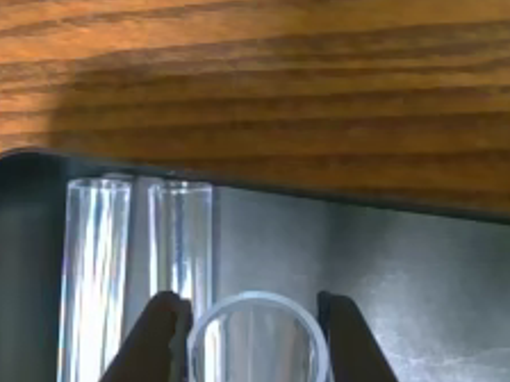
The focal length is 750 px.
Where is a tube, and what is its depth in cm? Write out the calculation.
Position in the image: (99, 196)
Edge pixels: (62, 306), (121, 310)
Span in pixels = √((121 - 62)² + (310 - 306)²) = 59 px
Real span ≈ 1.7 cm
Depth = focal length × real span / span in pixels = 750 × 1.7 / 59 = 21.6 cm
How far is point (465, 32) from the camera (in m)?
0.186
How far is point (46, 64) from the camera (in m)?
0.218
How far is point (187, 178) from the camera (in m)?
0.193
